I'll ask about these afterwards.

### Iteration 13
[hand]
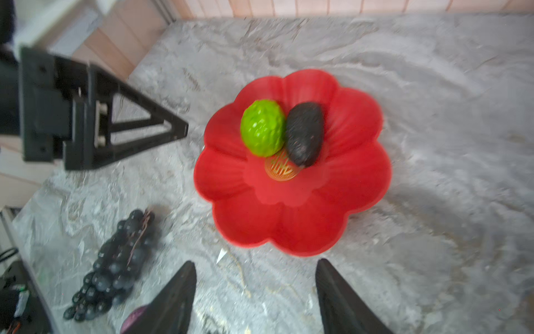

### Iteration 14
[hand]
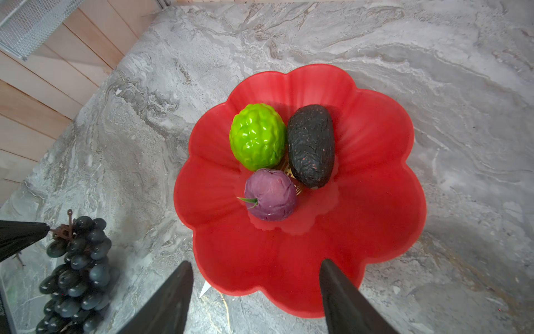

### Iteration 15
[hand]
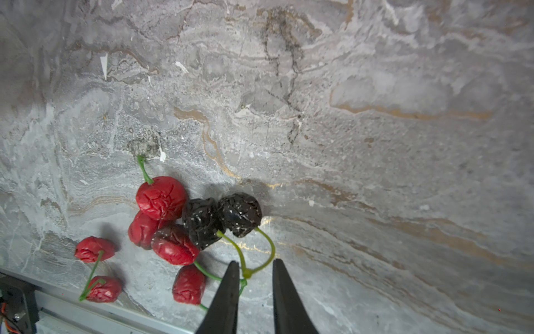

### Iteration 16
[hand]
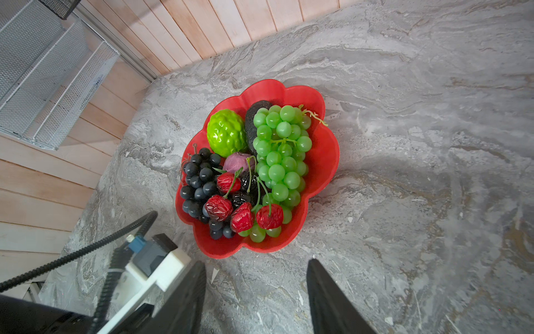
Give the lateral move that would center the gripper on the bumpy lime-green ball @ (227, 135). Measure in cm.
3.7 to the left

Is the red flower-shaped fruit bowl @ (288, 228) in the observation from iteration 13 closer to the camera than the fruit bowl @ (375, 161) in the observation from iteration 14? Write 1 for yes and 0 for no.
0

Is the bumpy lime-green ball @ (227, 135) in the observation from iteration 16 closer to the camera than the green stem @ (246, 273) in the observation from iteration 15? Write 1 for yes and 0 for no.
0

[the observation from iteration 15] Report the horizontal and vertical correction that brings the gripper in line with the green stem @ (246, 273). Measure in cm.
0.5 to the left / 3.9 down

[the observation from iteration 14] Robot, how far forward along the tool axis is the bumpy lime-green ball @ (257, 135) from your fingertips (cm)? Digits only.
13.1

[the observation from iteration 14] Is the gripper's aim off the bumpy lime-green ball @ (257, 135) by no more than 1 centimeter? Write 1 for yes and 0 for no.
0

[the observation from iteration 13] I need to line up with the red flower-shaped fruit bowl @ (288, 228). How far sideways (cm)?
4.4 to the right

